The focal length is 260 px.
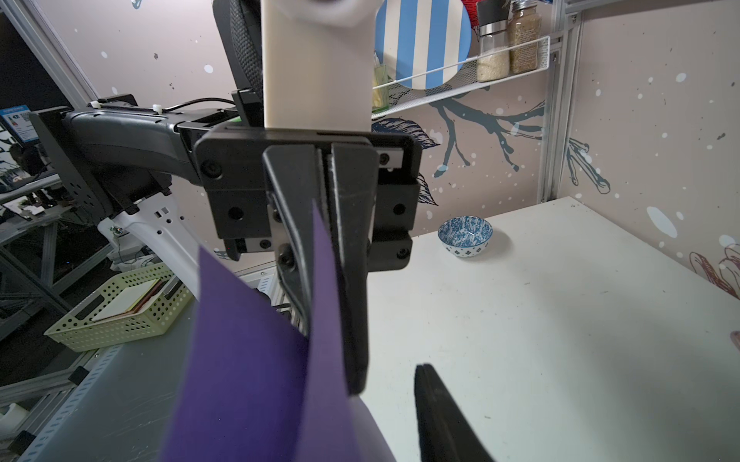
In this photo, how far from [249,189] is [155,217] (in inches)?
13.51

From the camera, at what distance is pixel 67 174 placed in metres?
0.290

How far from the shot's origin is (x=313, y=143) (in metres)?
0.108

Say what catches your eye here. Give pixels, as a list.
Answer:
- sheet (248, 380)

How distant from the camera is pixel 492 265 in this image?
0.567 metres

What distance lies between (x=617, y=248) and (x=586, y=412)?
34.3 cm

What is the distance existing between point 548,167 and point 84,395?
1219 millimetres

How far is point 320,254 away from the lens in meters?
0.076

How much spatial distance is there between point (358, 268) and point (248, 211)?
0.235ft

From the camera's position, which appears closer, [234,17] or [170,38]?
[234,17]

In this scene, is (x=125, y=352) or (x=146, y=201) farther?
(x=125, y=352)

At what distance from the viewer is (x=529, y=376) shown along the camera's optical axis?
379mm

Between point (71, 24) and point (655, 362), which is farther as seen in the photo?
point (71, 24)

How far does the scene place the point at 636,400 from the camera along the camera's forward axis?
32.9 centimetres

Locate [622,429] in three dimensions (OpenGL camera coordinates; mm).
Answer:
(301, -225, -311)

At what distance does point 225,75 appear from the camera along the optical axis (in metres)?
0.563

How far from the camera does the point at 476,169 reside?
2.371 feet

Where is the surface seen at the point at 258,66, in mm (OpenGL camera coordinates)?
(-76, 101, -174)
